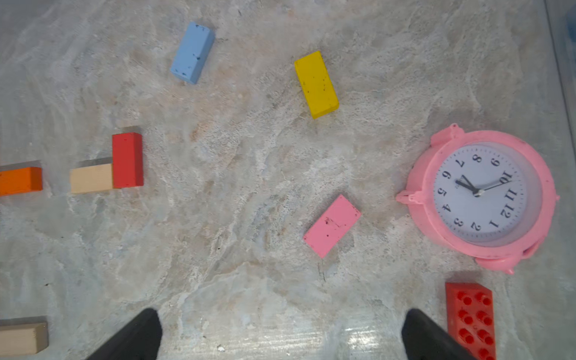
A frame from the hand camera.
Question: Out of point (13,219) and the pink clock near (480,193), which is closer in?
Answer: the pink clock near (480,193)

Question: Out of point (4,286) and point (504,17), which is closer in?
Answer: point (504,17)

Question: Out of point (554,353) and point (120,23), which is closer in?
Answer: point (554,353)

